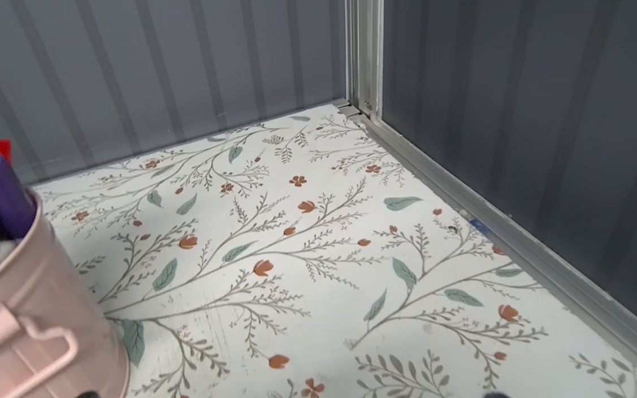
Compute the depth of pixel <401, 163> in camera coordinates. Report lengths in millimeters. About 425 mm
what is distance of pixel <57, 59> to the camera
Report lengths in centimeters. About 39.1 cm
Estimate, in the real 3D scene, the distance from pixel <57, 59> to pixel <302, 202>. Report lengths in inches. About 11.8 in
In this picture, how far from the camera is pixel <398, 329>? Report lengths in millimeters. About 252 mm
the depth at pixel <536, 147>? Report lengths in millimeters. About 309 mm
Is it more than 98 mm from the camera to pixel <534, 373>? Yep
